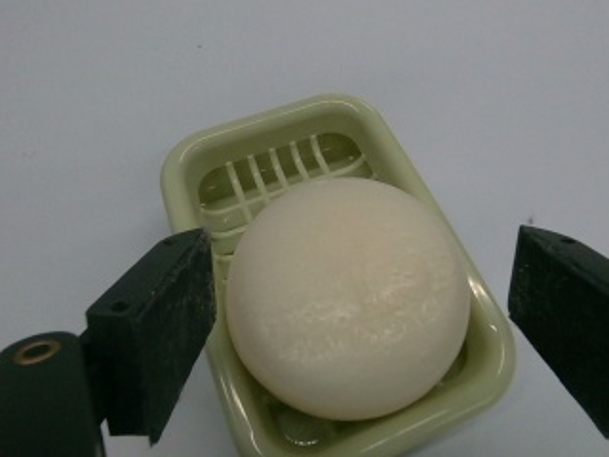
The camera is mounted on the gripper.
- Distance (the spot at (63, 202), the spot at (554, 421)) (cm): 21
- the spot at (554, 421) depth (cm): 14
- lens-to-spot at (389, 362) distance (cm): 10
- spatial distance the spot at (581, 320) to the spot at (118, 90) (cm): 22
- 3D distance between the spot at (345, 157) and the spot at (379, 240) (cm): 7
- camera proximity the spot at (581, 320) vs the spot at (345, 157): spot at (581, 320)
